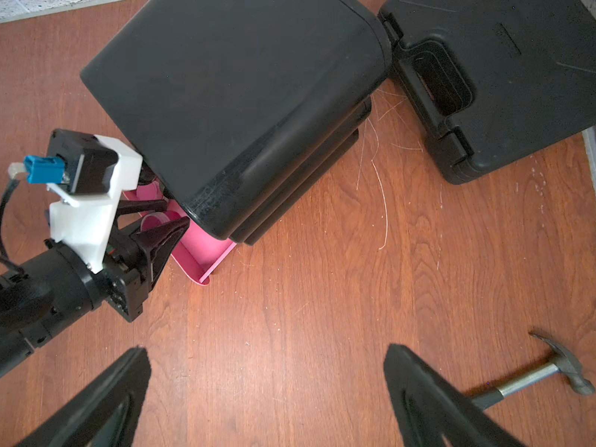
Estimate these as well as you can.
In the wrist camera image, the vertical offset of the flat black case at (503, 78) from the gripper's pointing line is 9.5 centimetres up.
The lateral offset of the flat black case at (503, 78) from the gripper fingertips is 25.4 centimetres right.
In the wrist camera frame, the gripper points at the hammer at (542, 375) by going down.
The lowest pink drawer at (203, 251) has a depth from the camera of 36.1 centimetres.
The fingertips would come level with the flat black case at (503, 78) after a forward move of 24.9 centimetres.
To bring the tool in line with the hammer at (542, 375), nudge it right.
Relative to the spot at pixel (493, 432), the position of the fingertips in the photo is higher.
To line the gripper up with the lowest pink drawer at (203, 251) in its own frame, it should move 9.8 centimetres left and 11.1 centimetres down.
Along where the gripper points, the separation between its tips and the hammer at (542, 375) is 11.7 centimetres.
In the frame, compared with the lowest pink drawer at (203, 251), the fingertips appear lower.
